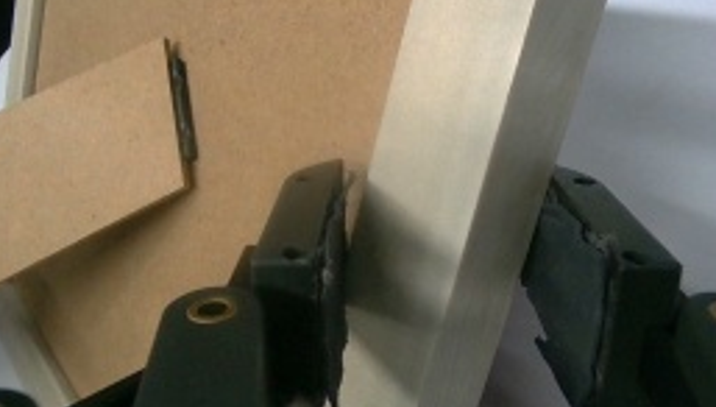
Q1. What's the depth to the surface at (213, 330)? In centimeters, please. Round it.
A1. 6 centimeters

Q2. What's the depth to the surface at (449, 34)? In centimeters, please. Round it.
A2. 8 centimeters

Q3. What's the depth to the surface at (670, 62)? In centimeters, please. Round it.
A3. 17 centimeters

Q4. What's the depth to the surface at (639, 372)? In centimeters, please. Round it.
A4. 7 centimeters

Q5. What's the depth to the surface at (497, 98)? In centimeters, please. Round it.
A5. 8 centimeters

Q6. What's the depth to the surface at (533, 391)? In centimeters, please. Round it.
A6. 15 centimeters

